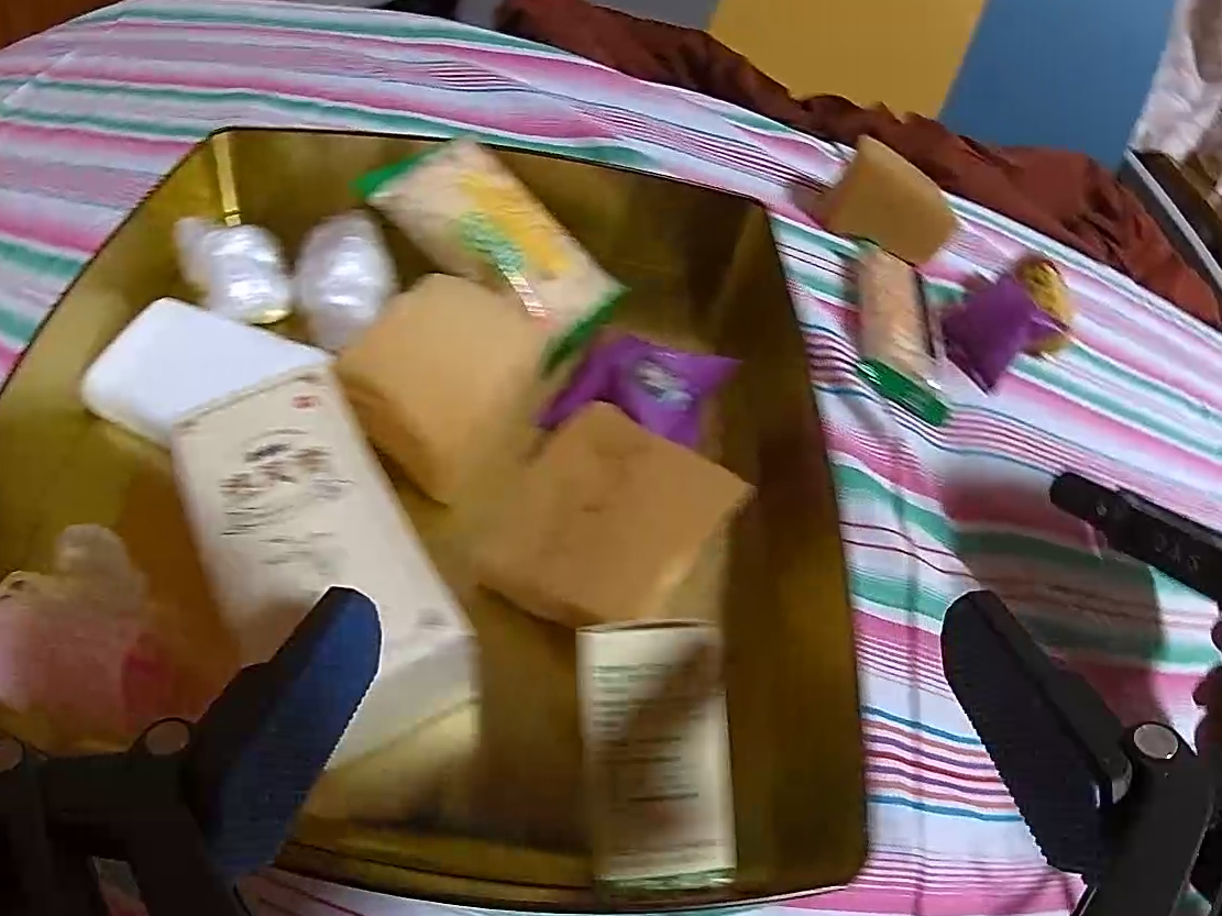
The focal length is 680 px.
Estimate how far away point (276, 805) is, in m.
0.065
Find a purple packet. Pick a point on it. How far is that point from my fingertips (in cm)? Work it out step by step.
Where the fingertips would meet: at (656, 569), depth ≈ 13.1 cm
Purple packet: at (637, 385), depth ≈ 23.6 cm
Forward = object depth - fingertip depth = 23.6 - 13.1 = 10.5 cm
Right of the fingertips ≈ -0.7 cm
Down from the fingertips ≈ -3.8 cm
Distance = √(forward² + right² + down²) = √(10.5² + (-0.7)² + (-3.8)²) = 11.2 cm
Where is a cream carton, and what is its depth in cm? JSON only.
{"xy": [301, 495], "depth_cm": 15.2}
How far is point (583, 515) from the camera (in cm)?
19.6
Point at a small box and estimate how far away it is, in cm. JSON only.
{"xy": [659, 737], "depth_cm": 13.7}
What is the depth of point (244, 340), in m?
0.222
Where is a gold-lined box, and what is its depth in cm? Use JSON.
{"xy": [807, 462], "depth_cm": 21.8}
